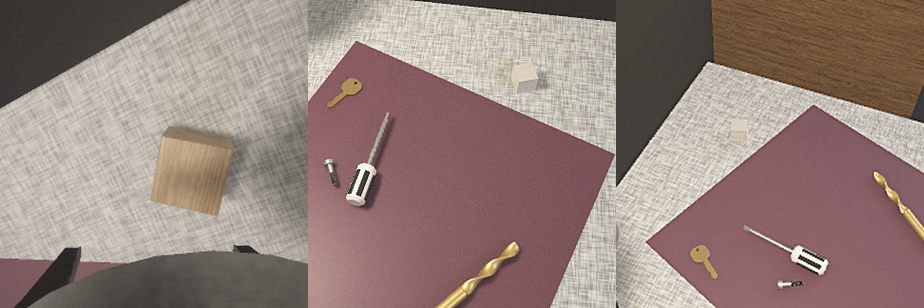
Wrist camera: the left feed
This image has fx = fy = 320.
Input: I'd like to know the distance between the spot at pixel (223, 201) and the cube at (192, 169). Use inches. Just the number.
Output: 2.7
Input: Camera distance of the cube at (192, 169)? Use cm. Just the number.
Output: 22.6
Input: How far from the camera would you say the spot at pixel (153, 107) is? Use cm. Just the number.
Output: 27.1
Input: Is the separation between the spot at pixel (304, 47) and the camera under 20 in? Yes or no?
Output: Yes.
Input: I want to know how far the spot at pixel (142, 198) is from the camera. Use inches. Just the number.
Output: 11.4
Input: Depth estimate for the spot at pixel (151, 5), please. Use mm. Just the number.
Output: 1026
